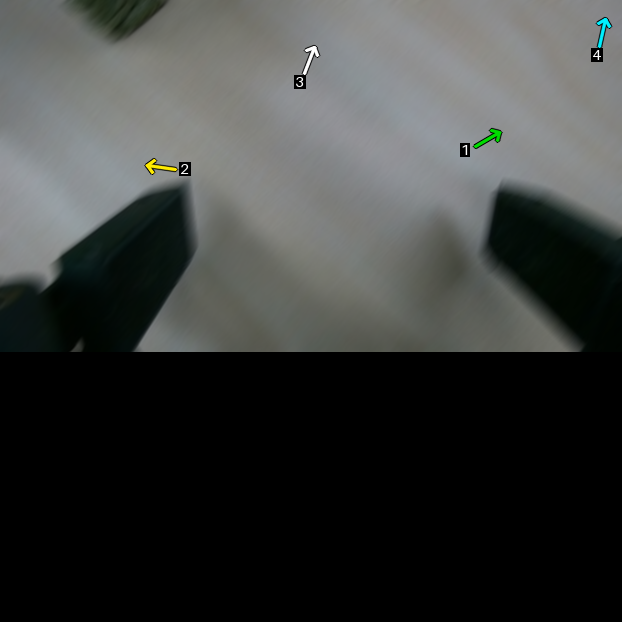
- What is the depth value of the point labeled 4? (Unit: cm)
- 12.6 cm
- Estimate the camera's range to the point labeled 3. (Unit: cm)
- 11.8 cm
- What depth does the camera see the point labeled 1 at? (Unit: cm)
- 11.4 cm
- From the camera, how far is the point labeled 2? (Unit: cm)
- 10.7 cm
